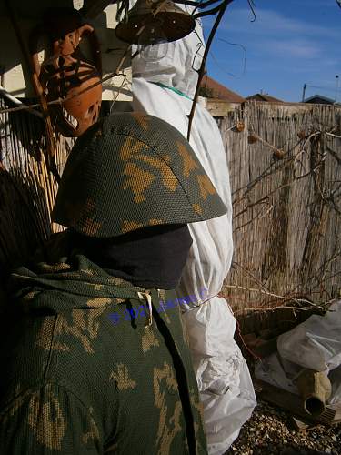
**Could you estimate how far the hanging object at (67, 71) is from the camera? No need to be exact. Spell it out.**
one hundred eighteen centimetres

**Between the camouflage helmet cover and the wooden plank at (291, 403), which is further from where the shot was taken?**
the wooden plank

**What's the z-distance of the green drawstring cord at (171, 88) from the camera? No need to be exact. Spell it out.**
one hundred sixty-seven centimetres

